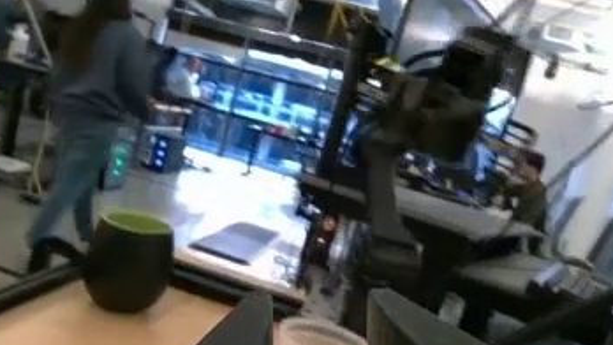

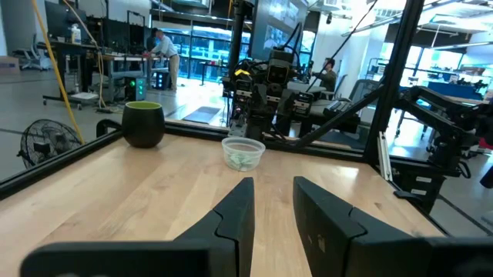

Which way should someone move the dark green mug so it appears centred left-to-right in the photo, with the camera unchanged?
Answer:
Right.
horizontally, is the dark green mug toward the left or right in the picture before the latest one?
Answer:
Left.
